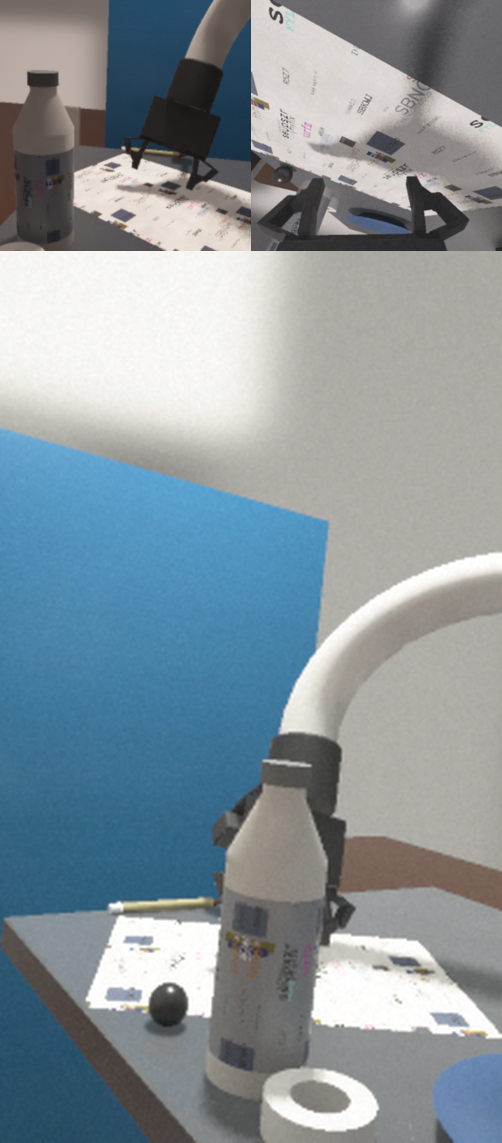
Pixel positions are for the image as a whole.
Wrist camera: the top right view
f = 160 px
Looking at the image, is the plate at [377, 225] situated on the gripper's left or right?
Right
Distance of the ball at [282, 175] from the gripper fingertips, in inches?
~5.7 in
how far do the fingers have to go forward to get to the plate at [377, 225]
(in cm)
~12.0 cm
